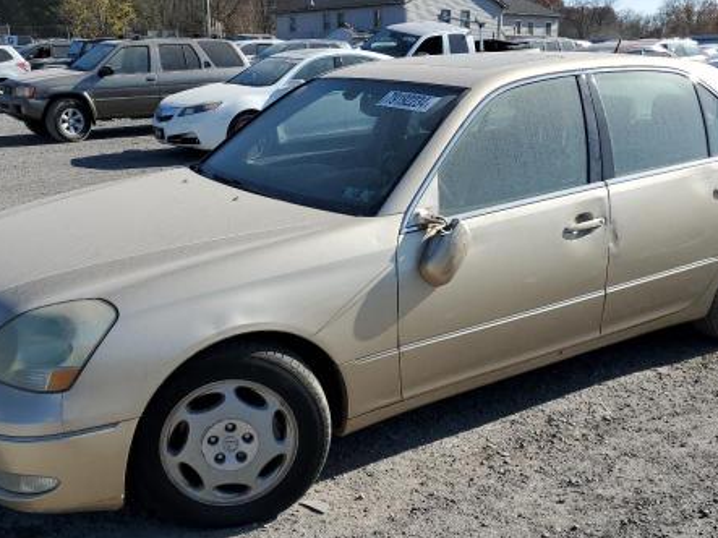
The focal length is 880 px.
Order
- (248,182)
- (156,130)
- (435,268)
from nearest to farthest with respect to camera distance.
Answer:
(435,268), (248,182), (156,130)

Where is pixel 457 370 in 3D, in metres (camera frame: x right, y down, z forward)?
(0.41, 0.42, 3.66)

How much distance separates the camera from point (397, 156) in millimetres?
3680

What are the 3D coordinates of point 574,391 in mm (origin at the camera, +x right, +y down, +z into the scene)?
(1095, 621, 4424)

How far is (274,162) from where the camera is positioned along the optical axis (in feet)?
13.8

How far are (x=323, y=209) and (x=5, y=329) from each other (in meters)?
1.29

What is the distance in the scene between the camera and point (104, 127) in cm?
1738

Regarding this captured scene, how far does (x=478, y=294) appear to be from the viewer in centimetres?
358

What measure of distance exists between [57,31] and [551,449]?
7728 centimetres

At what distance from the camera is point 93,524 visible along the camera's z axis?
3262 millimetres

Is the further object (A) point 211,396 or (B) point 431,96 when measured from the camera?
(B) point 431,96

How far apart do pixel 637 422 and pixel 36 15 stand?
81232 mm

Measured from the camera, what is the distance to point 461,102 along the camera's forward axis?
12.3 ft

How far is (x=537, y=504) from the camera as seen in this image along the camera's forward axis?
339cm

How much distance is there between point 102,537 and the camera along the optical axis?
3.18m

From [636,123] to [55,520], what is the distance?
3.11 metres

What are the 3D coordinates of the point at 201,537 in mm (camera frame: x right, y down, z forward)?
(-569, 971, 3165)

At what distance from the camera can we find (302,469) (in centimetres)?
327

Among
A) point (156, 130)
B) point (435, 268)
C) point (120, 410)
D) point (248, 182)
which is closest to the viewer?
point (120, 410)

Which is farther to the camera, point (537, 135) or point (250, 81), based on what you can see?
point (250, 81)

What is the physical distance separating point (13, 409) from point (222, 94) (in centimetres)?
1015

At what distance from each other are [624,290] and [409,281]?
1.30 meters

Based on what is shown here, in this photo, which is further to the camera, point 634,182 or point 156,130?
point 156,130
